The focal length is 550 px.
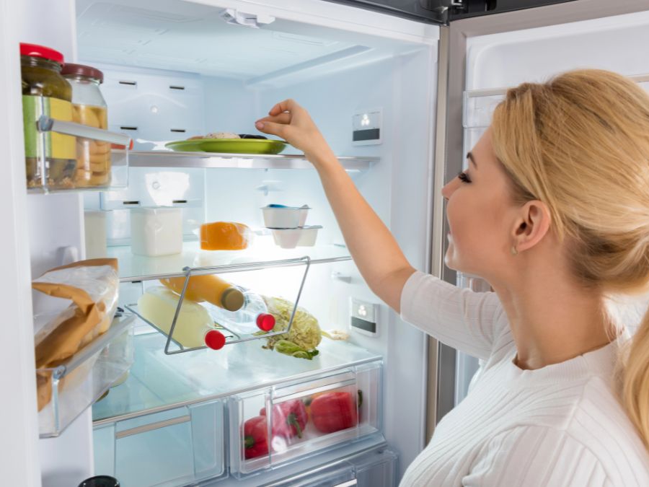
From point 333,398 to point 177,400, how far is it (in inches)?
17.2

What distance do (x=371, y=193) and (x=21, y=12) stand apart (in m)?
0.93

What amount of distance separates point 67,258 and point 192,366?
2.12 ft

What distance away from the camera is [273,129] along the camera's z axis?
1.14 metres

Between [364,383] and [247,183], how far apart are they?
680 mm

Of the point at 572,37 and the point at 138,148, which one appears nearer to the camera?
the point at 572,37

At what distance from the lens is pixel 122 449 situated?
4.19ft

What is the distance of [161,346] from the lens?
1.48m

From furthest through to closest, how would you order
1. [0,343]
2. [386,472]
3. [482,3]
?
[386,472] > [482,3] > [0,343]

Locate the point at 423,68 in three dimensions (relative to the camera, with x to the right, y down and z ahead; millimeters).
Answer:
(227, -404, 1301)

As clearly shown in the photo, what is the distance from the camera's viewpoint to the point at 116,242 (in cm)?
147

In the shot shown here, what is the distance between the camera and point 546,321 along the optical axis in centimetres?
86

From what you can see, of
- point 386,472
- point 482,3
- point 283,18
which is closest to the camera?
point 283,18

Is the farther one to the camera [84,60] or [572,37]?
[84,60]

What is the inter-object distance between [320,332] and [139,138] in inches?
28.4

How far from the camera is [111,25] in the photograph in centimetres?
111

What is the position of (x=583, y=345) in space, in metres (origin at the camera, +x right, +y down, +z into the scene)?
(0.38, 0.15, 0.85)

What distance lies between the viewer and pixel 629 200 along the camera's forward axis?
77cm

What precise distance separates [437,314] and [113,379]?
64cm

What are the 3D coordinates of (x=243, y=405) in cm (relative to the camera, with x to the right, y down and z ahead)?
(-20, 39, 132)

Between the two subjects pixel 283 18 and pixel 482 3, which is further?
pixel 482 3

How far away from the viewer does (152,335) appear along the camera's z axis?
1534 mm

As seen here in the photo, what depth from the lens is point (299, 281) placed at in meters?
1.71
